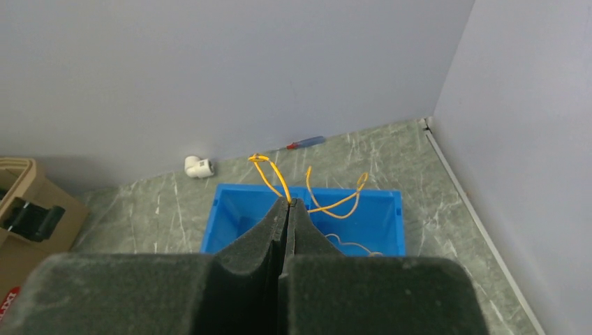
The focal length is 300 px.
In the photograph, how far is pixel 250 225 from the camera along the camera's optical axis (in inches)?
23.14

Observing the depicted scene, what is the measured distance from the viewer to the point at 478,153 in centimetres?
55.7

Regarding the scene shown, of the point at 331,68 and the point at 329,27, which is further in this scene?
the point at 331,68

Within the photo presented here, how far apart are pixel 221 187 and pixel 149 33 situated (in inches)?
10.10

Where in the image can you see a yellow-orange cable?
[260, 160]

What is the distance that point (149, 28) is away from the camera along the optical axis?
1.410 ft

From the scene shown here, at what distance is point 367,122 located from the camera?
67.8cm

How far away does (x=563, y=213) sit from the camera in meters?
0.404

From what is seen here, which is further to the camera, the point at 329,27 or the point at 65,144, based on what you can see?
the point at 65,144

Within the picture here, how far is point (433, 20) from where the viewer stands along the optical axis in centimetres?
49.9

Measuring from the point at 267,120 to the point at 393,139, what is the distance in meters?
0.280

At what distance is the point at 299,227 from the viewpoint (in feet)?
0.333

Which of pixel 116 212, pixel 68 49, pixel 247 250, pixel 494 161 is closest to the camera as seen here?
pixel 247 250

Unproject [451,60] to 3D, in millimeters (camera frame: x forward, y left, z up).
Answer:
(574, -286, 202)

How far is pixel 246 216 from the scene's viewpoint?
58.4cm

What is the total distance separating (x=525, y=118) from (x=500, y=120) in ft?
0.163

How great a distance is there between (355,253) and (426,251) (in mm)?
125

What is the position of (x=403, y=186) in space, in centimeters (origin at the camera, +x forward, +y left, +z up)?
(60.7, -20.5, -4.1)
